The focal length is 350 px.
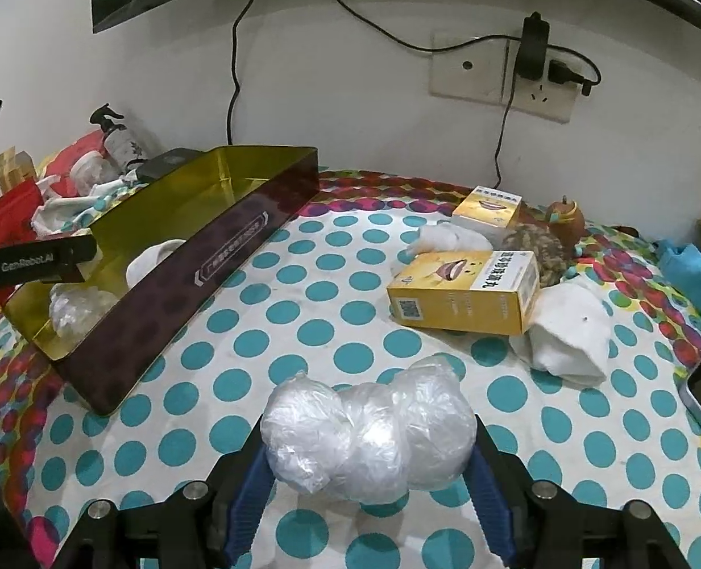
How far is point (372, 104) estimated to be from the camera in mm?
408

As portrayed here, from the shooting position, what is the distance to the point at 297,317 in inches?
9.47

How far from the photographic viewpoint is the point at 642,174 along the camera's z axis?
30.8cm

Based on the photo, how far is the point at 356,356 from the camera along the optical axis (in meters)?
0.212

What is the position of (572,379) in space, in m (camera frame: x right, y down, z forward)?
(0.141, 0.056, 0.184)

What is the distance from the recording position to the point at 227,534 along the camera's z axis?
5.8 cm

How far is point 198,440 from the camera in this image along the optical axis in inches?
6.53

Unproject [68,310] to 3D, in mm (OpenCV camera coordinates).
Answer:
(-209, 10, 197)

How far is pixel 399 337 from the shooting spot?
0.729ft

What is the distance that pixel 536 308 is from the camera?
18.9 centimetres

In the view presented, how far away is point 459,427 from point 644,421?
17.9 centimetres

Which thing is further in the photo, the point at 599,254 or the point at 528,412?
the point at 599,254

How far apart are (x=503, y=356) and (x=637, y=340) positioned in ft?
0.434

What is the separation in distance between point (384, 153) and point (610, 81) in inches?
12.16

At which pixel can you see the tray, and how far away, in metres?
(183, 269), 0.224 metres

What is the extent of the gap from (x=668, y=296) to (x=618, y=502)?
251 millimetres

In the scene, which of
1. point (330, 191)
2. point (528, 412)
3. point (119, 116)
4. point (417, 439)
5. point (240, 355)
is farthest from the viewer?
point (119, 116)

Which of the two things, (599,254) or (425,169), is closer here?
(599,254)

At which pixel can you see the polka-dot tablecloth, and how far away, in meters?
[314, 332], 0.229 meters
